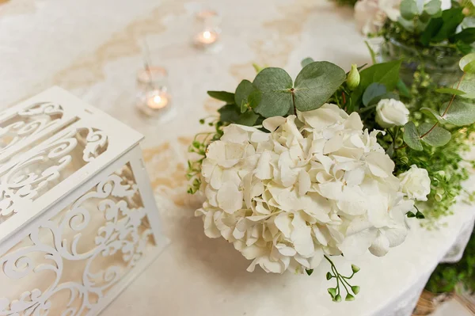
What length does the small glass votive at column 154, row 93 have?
Approximately 6.8 cm
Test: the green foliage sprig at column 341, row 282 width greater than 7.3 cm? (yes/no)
No
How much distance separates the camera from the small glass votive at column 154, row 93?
Approximately 62.9 cm
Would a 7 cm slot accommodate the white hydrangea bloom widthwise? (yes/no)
No
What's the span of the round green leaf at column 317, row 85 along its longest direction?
Approximately 4.6 cm
